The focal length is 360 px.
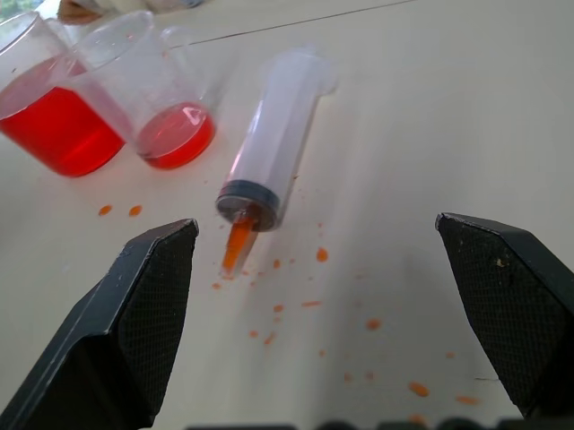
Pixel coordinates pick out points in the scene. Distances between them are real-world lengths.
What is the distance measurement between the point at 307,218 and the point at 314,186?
22 millimetres

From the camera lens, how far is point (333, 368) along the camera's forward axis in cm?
15.1

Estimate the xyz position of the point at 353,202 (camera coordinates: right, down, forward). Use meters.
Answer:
(0.039, -0.007, 0.194)

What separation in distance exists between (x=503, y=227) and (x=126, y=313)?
0.262 ft

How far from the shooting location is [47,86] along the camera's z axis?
272 mm

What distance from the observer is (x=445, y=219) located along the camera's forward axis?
3.95 inches

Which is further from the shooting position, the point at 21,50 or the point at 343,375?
the point at 21,50

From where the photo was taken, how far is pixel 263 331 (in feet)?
0.562

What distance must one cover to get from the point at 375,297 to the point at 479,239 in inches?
3.37

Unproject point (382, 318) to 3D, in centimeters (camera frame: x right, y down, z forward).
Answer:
(4.4, 4.5, 15.5)

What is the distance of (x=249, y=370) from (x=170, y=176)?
0.544ft

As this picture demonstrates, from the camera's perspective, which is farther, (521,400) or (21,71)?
(21,71)

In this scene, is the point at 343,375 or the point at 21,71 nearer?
the point at 343,375

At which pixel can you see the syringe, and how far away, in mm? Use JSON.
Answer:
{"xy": [268, 143], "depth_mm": 217}

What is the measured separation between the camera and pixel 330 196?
0.662ft

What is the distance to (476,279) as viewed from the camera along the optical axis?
83 mm

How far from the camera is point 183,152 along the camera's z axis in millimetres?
268

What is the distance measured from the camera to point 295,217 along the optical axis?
0.663ft
